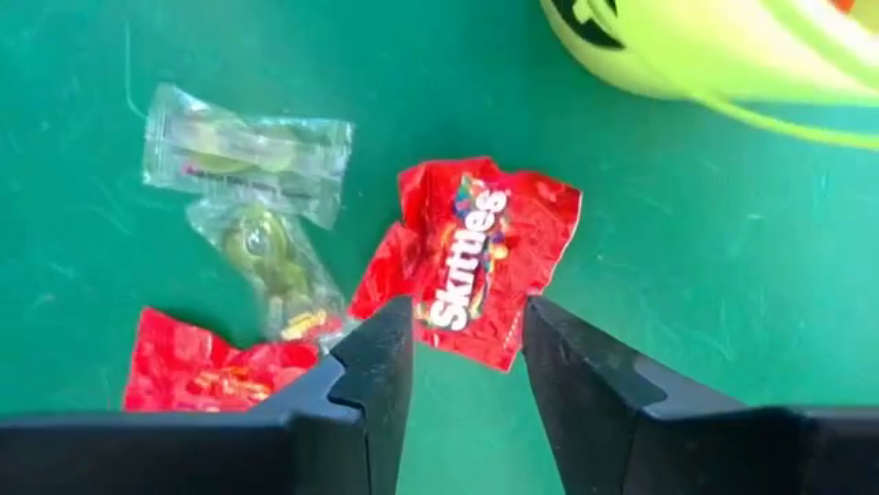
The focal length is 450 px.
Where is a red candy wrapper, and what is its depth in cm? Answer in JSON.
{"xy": [469, 256], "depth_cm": 16.9}
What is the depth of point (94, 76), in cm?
16.6
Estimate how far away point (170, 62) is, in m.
0.17
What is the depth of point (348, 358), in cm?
7.3
